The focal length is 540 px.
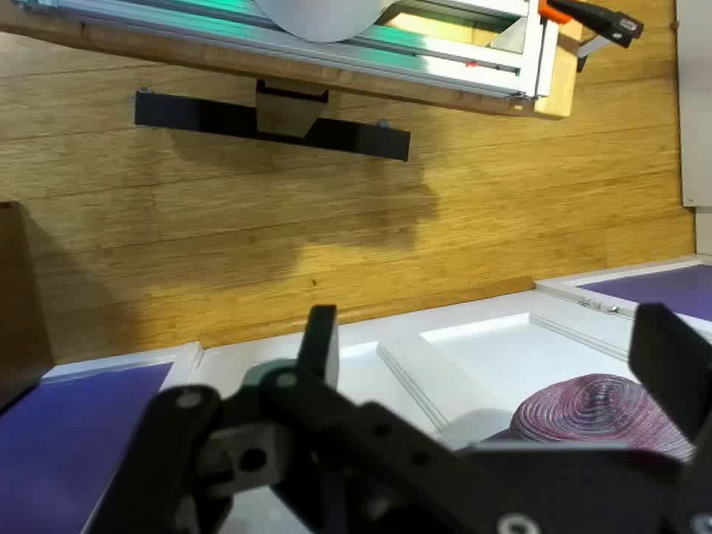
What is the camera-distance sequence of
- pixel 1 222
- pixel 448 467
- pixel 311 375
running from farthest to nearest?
pixel 1 222
pixel 311 375
pixel 448 467

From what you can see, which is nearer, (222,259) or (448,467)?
(448,467)

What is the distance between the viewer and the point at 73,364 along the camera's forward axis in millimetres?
1432

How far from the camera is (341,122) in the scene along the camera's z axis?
1.411 meters

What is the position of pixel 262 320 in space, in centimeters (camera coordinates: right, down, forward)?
(-25.7, 14.8, 152.2)

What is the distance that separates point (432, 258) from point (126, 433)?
37.67 inches

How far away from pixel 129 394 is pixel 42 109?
72.4 cm

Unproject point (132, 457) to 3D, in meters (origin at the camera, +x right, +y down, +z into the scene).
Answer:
(-0.038, 0.033, 0.095)

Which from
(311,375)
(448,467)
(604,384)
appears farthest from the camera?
(604,384)

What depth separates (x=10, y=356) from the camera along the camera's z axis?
3.941 feet

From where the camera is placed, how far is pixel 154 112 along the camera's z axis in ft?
4.545

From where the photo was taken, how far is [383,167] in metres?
1.544

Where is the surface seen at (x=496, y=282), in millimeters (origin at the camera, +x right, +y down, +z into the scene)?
(437, 50, 1670)

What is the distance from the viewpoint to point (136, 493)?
0.087 m

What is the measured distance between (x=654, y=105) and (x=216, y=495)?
6.396 ft

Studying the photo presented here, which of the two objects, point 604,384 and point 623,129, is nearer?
point 604,384

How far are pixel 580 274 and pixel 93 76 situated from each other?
1477 mm

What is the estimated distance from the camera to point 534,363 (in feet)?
3.424

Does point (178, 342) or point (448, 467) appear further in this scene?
point (178, 342)

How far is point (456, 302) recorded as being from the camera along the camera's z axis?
1.649 m

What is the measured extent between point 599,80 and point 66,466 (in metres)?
1.692

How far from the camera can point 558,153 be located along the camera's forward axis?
1.656 meters

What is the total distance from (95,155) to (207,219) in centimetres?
30.5
